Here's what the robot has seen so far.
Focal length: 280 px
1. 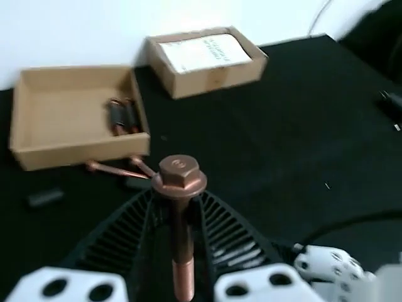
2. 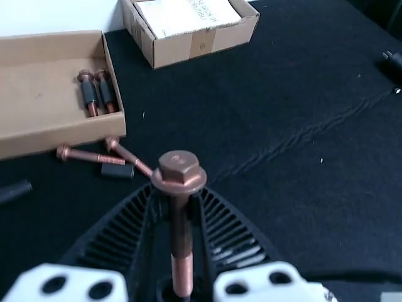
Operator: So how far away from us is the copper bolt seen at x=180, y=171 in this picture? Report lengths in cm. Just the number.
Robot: 11.1
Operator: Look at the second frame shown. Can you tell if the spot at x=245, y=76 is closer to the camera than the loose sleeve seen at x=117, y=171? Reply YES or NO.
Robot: NO
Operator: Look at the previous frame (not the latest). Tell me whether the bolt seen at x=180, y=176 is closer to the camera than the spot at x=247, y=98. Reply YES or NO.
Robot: YES
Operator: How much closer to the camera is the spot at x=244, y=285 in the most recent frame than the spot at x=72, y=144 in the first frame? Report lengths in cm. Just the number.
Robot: 25.2
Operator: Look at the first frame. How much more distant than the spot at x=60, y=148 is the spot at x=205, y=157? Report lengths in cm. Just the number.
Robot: 8.2
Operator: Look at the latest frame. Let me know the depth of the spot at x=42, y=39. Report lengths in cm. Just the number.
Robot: 35.2
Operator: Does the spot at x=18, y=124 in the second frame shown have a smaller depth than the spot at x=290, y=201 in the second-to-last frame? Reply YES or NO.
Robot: YES
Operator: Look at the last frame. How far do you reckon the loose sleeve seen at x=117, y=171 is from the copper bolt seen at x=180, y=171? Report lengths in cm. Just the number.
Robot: 21.4
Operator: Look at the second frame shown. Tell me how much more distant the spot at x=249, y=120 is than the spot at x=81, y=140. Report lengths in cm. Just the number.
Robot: 6.8
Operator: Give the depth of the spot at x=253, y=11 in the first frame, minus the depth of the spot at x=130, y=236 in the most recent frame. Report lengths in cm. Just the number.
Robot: 45.4
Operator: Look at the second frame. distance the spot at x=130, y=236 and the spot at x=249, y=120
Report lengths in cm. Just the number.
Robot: 31.5
